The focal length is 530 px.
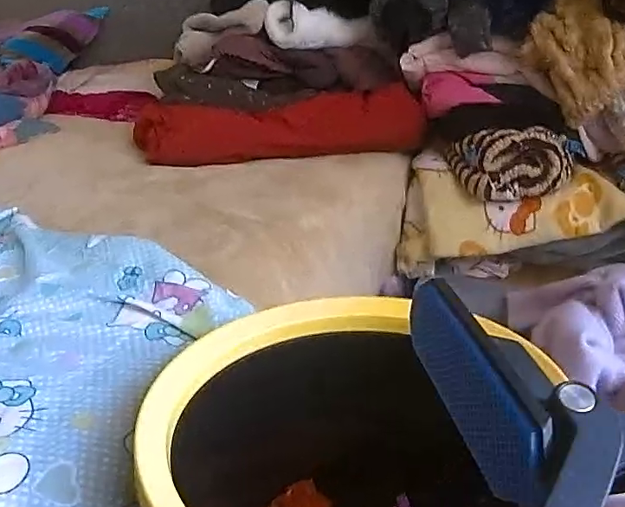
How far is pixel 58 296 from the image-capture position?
438 millimetres

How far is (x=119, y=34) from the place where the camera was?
1579 millimetres

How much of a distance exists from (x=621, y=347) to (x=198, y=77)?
0.84 metres

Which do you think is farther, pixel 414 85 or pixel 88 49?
pixel 88 49

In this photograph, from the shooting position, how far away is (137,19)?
5.088ft

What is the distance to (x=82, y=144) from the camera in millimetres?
1054

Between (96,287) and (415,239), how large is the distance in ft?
1.92

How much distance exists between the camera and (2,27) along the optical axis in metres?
1.70

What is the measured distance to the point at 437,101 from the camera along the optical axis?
90.8 cm

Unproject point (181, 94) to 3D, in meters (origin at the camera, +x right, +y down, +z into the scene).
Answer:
(-0.243, -0.296, 0.940)

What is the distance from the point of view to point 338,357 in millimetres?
419

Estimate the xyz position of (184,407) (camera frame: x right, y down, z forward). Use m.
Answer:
(-0.076, 0.101, 0.325)

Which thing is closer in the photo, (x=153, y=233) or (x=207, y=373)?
(x=207, y=373)

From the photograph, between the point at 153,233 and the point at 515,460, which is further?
the point at 153,233

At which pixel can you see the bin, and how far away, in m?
(166,503), 0.239 m

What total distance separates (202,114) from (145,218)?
0.992 ft

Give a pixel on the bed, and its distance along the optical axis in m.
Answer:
(244, 209), 0.697 m

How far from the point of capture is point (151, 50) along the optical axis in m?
1.56

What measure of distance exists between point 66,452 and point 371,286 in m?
0.61
